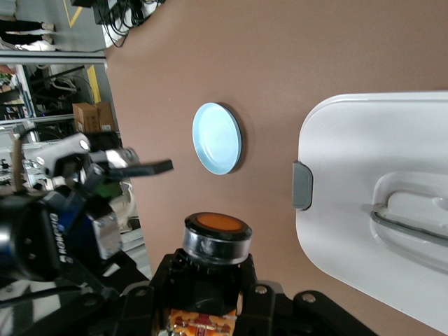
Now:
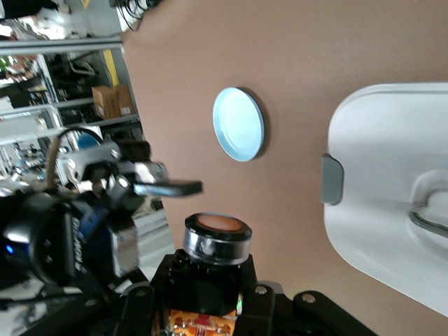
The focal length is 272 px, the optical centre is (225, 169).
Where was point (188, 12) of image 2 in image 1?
[171, 31]
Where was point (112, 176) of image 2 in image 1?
[83, 170]
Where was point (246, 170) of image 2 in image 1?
[223, 183]
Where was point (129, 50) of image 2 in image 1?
[113, 66]
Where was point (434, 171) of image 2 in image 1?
[391, 173]
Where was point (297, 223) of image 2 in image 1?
[272, 236]
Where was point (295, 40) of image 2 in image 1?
[271, 59]
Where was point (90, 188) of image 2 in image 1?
[63, 183]
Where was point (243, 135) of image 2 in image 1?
[222, 149]
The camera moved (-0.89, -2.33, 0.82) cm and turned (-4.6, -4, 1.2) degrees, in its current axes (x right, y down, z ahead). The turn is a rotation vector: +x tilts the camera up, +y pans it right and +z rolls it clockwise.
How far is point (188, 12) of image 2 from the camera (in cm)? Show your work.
Match in image 1: (171, 31)
Lens distortion: small
With the camera's turn undone = (171, 31) rotated by (4.6, 4, -1.2) degrees = (185, 5)
Shift in y = 5 - 12 = -7 px, too small to triangulate
Depth by eye ≈ 72.0 cm
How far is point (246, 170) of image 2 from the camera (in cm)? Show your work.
Match in image 1: (223, 183)
Lens distortion: small
With the camera's turn undone = (223, 183) rotated by (4.6, 4, -1.2) degrees = (242, 161)
Shift in y = 161 - 170 = -9 px, too small to triangulate
Depth by eye ≈ 72.7 cm
